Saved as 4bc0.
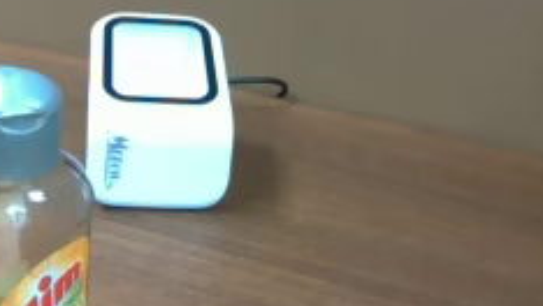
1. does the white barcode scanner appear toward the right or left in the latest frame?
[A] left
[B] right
A
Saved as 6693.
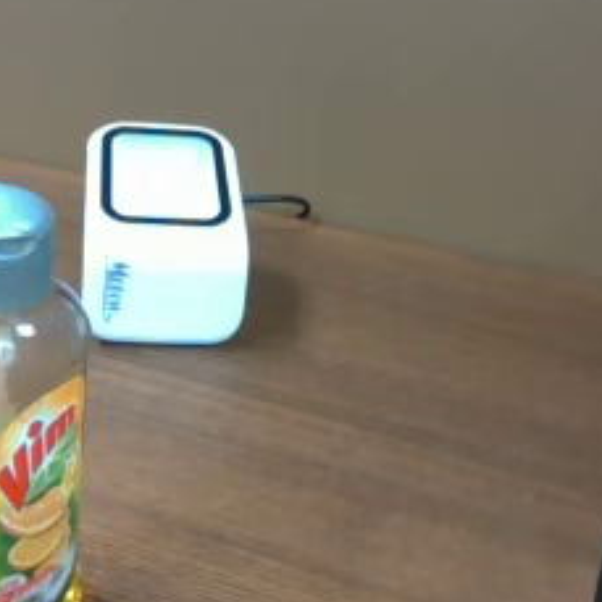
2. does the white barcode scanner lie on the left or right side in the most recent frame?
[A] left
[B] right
A
